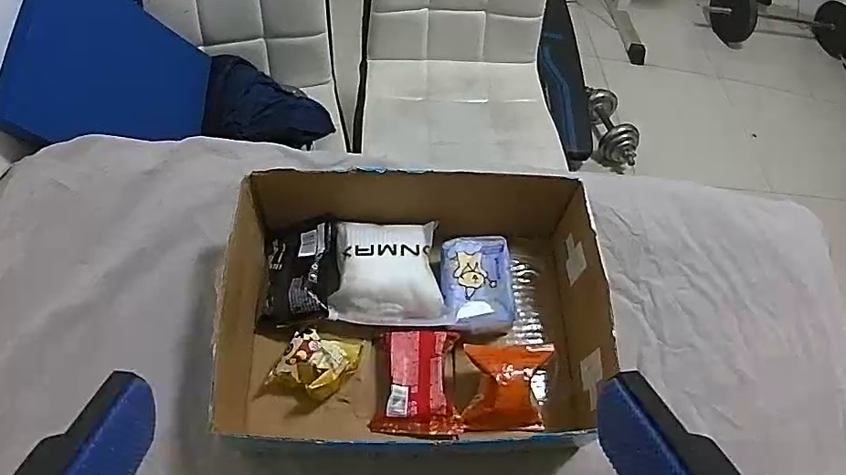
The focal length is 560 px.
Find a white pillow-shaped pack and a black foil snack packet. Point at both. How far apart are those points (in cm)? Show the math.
White pillow-shaped pack: at (386, 279), depth: about 54.1 cm
Black foil snack packet: at (305, 250), depth: about 58.5 cm
Gap in the image plane: about 8.8 cm
Depth gap = 58.5 - 54.1 = 4.4 cm
Distance = sqrt(gap in the image plane^2 + depth gap^2) = sqrt(8.8^2 + 4.4^2) = 9.8 cm
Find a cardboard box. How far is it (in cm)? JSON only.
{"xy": [539, 214], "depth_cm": 59.3}
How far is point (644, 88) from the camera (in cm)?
189.9
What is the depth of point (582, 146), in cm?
157.5
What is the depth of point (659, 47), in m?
2.062
